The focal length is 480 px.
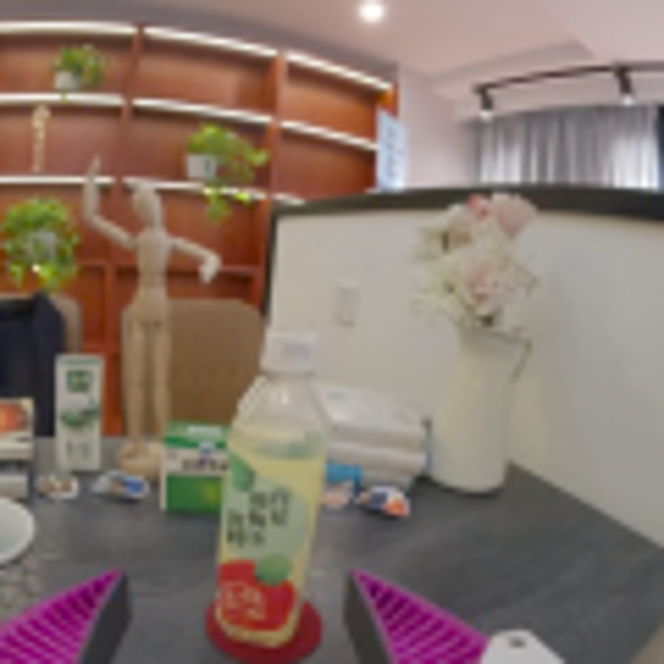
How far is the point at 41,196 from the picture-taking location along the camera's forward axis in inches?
81.70

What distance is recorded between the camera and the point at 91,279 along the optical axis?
7.259 feet

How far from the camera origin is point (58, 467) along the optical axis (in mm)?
474

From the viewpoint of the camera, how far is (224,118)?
2.390 meters

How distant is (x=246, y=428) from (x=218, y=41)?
2.576 m

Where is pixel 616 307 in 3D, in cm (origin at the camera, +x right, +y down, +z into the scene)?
(39.4, -4.4, 57.1)

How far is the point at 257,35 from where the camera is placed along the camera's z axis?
2.303m

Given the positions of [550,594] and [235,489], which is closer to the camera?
[235,489]

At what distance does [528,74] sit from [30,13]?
263.0 cm

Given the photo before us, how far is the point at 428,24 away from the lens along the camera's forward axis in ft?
7.005

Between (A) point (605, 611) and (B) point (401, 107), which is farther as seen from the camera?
(B) point (401, 107)

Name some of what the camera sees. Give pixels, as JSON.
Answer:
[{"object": "person", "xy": [124, 235]}, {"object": "clear plastic bottle", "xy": [268, 517]}]

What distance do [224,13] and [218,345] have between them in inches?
79.03

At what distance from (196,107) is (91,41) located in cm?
72.6

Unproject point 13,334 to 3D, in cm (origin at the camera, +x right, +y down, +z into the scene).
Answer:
(-70.1, -1.0, 91.2)

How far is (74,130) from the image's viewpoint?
2.071 meters

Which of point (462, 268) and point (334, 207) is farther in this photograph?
point (334, 207)

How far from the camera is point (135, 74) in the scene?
2.056 meters
